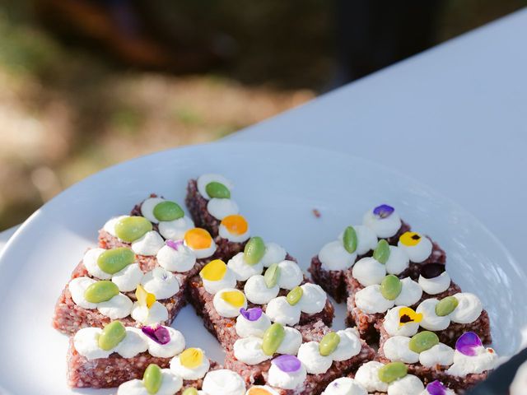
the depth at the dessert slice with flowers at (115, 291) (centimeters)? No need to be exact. ~56 cm
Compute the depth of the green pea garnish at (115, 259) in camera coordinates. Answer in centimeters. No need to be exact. ~56 cm
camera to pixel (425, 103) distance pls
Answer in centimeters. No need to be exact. ~67 cm
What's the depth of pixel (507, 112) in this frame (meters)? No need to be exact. ~0.67 m
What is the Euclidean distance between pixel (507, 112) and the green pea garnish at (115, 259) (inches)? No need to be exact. ~9 in
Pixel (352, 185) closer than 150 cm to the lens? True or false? true
